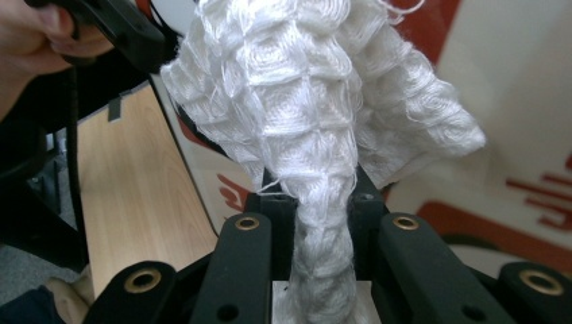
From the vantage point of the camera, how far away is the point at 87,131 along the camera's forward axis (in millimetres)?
451

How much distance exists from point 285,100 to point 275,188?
2.4 cm

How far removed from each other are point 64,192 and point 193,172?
1.311 metres

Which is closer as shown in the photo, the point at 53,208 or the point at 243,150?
the point at 243,150

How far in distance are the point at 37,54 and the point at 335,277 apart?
0.270m

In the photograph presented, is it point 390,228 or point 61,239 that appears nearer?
point 390,228

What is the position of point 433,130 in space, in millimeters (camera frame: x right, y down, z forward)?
(43, -9, 84)

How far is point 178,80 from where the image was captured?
90 millimetres

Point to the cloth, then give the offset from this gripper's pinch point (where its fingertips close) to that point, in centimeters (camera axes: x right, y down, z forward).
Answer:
(297, 87), offset (-0.6, -2.5, -4.2)

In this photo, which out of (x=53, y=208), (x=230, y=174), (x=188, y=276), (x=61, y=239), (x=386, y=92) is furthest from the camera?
(x=53, y=208)

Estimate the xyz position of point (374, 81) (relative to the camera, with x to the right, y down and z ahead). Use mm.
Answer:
(26, -23, 86)

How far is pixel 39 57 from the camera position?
0.222 m

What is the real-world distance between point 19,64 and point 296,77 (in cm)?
26.4

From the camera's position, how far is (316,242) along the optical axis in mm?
75

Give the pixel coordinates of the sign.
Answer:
(513, 135)

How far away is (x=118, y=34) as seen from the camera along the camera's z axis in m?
0.138

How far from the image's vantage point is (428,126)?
0.084 metres

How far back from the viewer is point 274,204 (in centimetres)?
7.8

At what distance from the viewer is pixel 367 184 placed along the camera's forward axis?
84 mm
